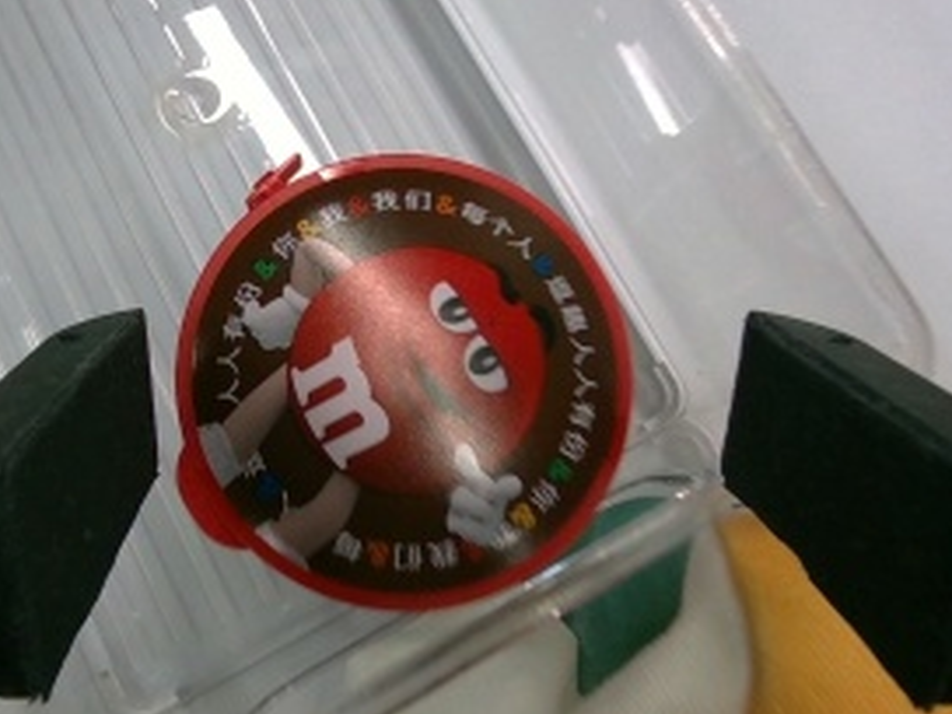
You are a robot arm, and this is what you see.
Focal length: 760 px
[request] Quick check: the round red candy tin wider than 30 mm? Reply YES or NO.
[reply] YES.
